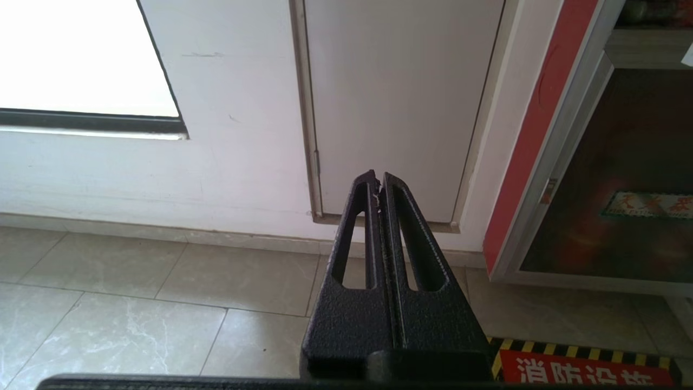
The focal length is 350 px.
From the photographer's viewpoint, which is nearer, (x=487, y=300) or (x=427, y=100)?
(x=427, y=100)

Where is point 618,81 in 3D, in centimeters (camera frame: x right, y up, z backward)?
(56.7, 24.3, -73.2)

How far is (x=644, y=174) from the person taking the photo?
2.846 ft

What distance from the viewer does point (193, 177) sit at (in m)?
1.329

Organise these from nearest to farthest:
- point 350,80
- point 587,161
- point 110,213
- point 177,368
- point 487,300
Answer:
point 587,161 < point 350,80 < point 177,368 < point 487,300 < point 110,213

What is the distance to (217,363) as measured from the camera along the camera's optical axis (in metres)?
1.173

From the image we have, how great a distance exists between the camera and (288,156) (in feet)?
3.957

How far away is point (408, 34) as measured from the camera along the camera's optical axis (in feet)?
3.056

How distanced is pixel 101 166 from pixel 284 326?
37.11 inches

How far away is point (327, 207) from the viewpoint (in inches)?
54.54

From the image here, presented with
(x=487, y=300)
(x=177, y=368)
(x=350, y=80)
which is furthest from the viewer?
(x=487, y=300)

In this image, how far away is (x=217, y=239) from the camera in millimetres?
1531

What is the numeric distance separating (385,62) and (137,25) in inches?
29.78

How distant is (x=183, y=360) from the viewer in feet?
3.881

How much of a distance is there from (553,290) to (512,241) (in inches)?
17.47

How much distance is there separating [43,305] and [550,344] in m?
1.894

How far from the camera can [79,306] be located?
1.358 m

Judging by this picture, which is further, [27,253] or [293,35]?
[27,253]

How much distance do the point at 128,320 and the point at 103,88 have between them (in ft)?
2.772

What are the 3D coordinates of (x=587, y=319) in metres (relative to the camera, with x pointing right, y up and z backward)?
(0.856, -0.436, -1.246)

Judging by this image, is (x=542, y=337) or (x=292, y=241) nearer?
(x=542, y=337)

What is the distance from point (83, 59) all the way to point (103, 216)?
70.6 centimetres

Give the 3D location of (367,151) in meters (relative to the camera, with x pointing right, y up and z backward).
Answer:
(0.067, 0.157, -1.187)
